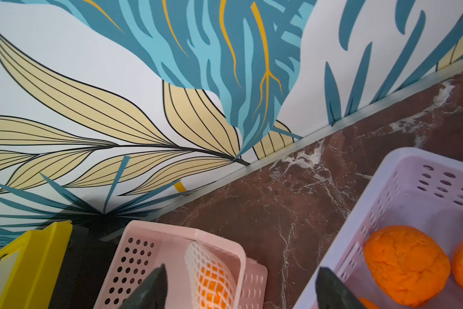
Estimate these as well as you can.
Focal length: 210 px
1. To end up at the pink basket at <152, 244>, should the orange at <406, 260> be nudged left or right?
left
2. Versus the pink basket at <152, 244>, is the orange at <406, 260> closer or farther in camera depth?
closer
